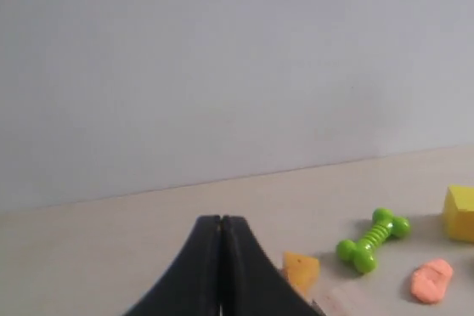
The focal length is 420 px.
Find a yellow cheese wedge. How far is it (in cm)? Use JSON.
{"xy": [301, 268], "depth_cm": 55.8}
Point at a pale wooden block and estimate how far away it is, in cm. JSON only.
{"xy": [342, 303], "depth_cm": 47.9}
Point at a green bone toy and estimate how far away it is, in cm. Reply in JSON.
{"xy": [357, 252], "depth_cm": 59.5}
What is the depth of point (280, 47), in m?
0.698
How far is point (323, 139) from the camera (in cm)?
80.7
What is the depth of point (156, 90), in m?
0.687
